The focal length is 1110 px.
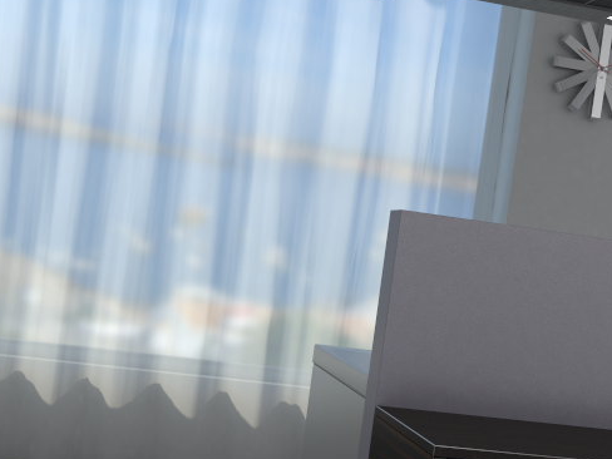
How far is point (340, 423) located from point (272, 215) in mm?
2644

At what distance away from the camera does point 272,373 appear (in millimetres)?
5413

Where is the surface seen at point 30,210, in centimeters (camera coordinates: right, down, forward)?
(-128, -9, 524)

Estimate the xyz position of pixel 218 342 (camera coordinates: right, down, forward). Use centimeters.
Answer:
(-42, 55, 540)

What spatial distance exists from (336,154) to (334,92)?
31 cm

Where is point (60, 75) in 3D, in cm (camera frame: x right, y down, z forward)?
(-114, -71, 529)

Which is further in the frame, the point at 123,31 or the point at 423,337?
the point at 123,31

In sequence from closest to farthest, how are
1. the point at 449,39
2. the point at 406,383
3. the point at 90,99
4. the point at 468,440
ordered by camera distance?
the point at 468,440, the point at 406,383, the point at 90,99, the point at 449,39

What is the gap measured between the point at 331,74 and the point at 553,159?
3.91ft

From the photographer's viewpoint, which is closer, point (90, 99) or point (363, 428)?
point (363, 428)

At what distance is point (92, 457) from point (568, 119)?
9.44ft

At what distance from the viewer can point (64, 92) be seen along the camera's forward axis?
528 cm

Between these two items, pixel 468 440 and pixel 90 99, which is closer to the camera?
pixel 468 440

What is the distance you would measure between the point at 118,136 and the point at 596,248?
3.19 metres

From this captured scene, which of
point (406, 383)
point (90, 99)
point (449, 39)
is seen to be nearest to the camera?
point (406, 383)

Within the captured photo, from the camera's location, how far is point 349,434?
2713 millimetres

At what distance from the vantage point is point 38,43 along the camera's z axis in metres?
5.25

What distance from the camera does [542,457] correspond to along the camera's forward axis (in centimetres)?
207

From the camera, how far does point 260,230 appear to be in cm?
542

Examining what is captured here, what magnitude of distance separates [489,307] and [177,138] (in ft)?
10.1

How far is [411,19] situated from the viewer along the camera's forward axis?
5.57 m

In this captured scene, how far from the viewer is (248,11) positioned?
541 centimetres

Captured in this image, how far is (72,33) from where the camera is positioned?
527 cm
